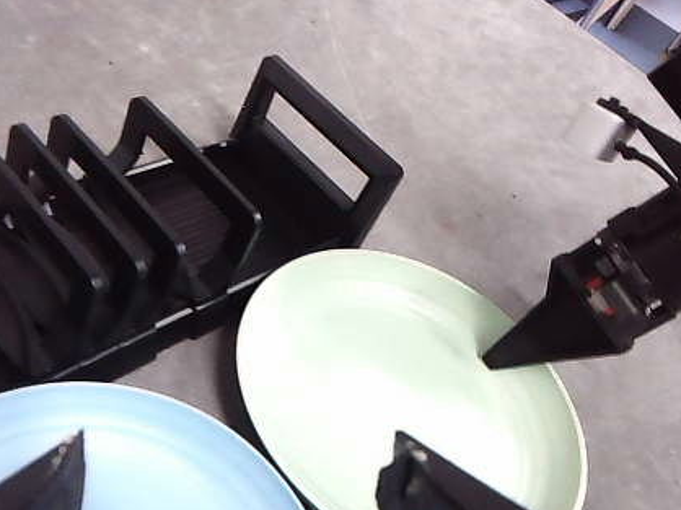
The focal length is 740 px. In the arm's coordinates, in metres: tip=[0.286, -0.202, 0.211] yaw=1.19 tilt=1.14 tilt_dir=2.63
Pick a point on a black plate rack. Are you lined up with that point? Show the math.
Black plate rack: pixel (82, 243)
Going straight down, the gripper lands: below the image
Gap right in the image ≈ -0.040 m
Gap up in the image ≈ 0.191 m
Image right, in the arm's axes = (cos(yaw), sin(yaw)) = (cos(1.19), sin(1.19)) = (0.372, 0.928)
Image up, in the arm's axes = (-sin(yaw), cos(yaw)) = (-0.928, 0.372)
Move = gap right * image right + gap up * image up = -0.040 * (0.372, 0.928) + 0.191 * (-0.928, 0.372) = (-0.192, 0.034) m
New position = tip + move = (0.286, -0.202) + (-0.192, 0.034) = (0.094, -0.168) m
Length of the move = sqrt((-0.192)^2 + 0.034^2) = 0.195 m
Lined up (within 0.02 m)? 0.195 >= 0.02, so no
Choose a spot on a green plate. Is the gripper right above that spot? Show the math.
Green plate: pixel (390, 357)
Going straight down, the gripper lands: below the image
Gap right in the image ≈ 0.148 m
Gap up in the image ≈ 0.214 m
Image right, in the arm's axes = (cos(yaw), sin(yaw)) = (cos(1.19), sin(1.19)) = (0.372, 0.928)
Image up, in the arm's axes = (-sin(yaw), cos(yaw)) = (-0.928, 0.372)
Move = gap right * image right + gap up * image up = 0.148 * (0.372, 0.928) + 0.214 * (-0.928, 0.372) = (-0.144, 0.217) m
New position = tip + move = (0.286, -0.202) + (-0.144, 0.217) = (0.142, 0.015) m
Length of the move = sqrt((-0.144)^2 + 0.217^2) = 0.260 m
Lined up (within 0.02 m)? 0.260 >= 0.02, so no
